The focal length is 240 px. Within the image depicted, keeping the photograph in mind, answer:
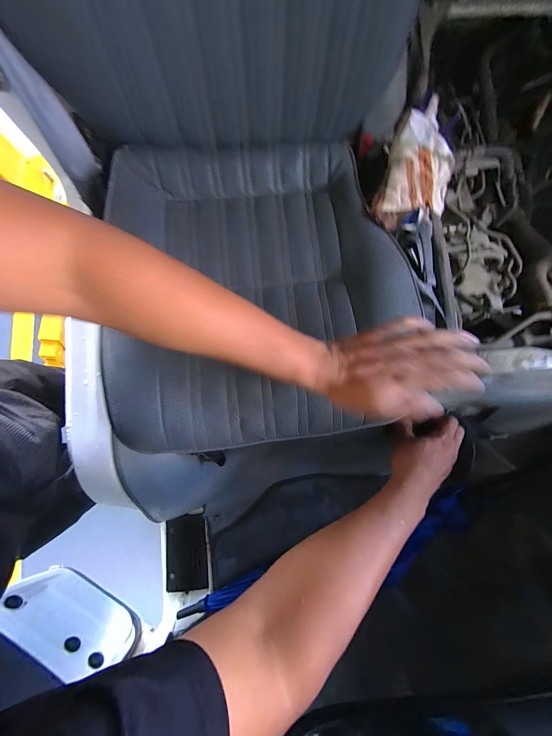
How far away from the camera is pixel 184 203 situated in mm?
402

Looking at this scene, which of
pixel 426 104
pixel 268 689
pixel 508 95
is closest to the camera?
pixel 268 689

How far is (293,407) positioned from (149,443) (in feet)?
0.685

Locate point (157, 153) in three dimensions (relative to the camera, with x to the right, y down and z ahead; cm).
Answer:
(-18.1, -32.7, 37.0)

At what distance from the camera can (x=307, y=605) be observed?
223mm

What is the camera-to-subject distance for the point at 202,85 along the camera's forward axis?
1.020 feet

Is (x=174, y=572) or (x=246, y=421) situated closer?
(x=246, y=421)

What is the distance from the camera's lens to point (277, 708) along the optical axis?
18.0 centimetres

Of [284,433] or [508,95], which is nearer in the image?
[284,433]

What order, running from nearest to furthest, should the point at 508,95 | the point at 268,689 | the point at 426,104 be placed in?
the point at 268,689 → the point at 426,104 → the point at 508,95

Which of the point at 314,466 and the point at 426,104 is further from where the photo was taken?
the point at 314,466

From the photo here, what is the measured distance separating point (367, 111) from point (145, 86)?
0.319m

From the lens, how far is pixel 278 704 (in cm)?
18.2

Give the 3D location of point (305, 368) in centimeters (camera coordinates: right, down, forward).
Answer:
(3.1, 0.0, 26.0)

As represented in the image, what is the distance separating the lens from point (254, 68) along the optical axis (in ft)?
0.917

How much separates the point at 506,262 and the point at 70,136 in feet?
2.634

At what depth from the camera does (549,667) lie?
17.60 inches

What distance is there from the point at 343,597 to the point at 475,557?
657mm

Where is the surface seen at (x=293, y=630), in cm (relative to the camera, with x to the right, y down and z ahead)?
(1.5, 22.6, 20.8)

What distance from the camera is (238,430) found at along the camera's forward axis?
356 millimetres

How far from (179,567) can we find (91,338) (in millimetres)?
655

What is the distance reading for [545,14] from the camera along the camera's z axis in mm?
434

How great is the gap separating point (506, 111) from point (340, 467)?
0.947m
